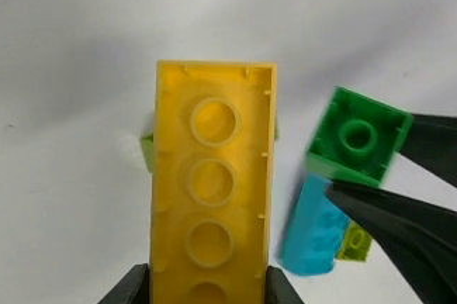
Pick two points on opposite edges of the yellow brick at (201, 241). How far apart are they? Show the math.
True size ≈ 2.9 cm
Opposite edges: (150, 240), (267, 244)
Size in the image = sqrt((267 - 150)^2 + (244 - 240)^2) = 117 px
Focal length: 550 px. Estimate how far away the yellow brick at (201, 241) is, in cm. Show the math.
Depth = focal length * true size / size in the image = 550 * 2.9 / 117 = 13.6 cm
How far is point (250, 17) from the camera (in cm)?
28.6
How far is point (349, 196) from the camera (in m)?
0.210
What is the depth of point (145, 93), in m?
0.262
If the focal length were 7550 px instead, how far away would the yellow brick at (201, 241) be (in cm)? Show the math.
Depth = focal length * true size / size in the image = 7550 * 2.9 / 117 = 187.1 cm
